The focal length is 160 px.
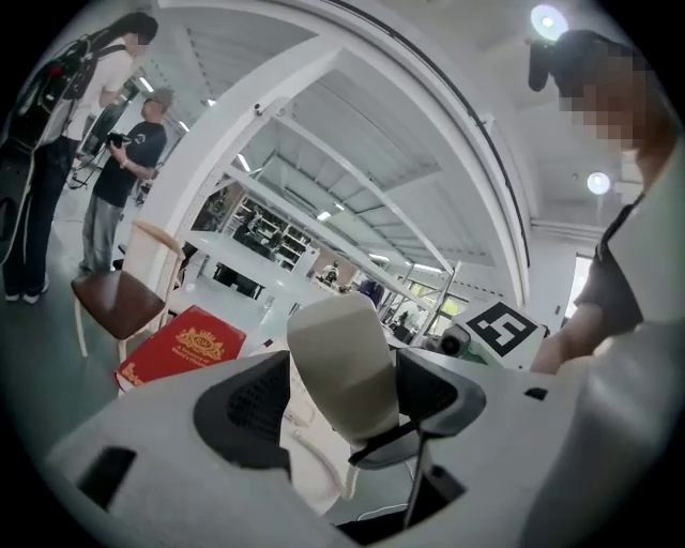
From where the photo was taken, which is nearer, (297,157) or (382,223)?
(297,157)

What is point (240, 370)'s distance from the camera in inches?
2.63

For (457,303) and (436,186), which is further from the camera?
(457,303)

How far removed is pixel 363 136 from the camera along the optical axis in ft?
5.644

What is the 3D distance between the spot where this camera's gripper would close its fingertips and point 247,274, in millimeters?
916

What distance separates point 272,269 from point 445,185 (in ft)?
7.159

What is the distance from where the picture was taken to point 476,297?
3518 mm

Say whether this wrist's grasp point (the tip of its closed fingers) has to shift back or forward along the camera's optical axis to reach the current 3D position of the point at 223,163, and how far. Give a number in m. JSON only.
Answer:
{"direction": "forward", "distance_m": 0.550}

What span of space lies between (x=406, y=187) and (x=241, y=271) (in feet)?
7.129

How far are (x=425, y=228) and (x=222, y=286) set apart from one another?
10.996ft

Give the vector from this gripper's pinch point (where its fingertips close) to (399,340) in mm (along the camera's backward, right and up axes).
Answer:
(-1268, 531, -589)

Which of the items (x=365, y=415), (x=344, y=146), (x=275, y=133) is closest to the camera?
(x=365, y=415)

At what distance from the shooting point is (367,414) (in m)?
0.085

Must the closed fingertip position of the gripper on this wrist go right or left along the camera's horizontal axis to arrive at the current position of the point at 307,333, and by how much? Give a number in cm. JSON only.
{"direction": "left", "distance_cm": 2.7}

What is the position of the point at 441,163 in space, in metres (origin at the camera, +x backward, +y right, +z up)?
(-1.198, 0.935, 1.017)

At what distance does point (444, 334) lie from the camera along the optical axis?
0.130 metres

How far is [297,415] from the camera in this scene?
0.267 meters

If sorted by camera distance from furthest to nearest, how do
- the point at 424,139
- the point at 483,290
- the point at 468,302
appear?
the point at 468,302 → the point at 483,290 → the point at 424,139

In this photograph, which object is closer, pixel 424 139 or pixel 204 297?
pixel 204 297

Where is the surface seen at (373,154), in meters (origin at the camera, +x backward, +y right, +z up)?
(-1.951, 0.442, 1.645)

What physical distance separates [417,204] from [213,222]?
9.002 feet

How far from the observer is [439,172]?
1412 millimetres

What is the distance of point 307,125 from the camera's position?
196.4cm

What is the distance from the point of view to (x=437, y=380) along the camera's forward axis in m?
0.065

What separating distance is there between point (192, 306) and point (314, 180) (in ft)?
4.576

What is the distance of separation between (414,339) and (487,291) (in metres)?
3.640

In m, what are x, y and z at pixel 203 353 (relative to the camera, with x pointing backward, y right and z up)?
(-0.247, -0.279, -0.167)
